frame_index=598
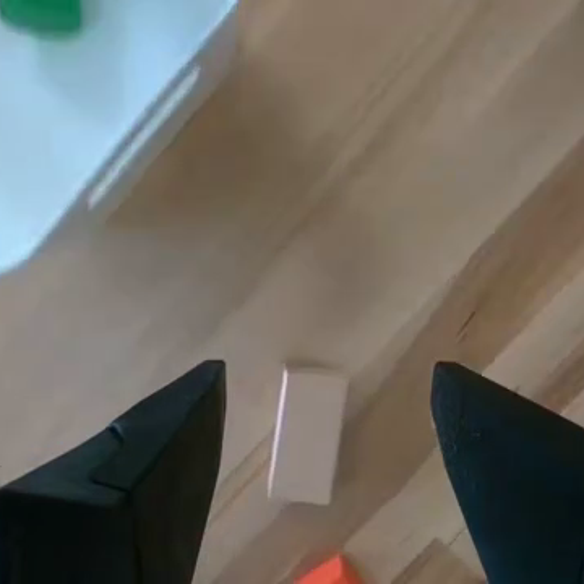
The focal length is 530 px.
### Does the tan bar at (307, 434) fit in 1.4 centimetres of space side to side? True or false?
false

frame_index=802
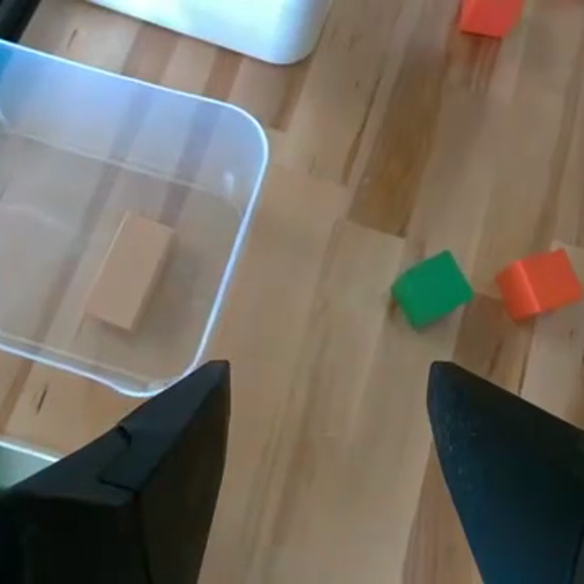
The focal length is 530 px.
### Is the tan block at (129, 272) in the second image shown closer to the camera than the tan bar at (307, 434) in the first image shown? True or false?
false

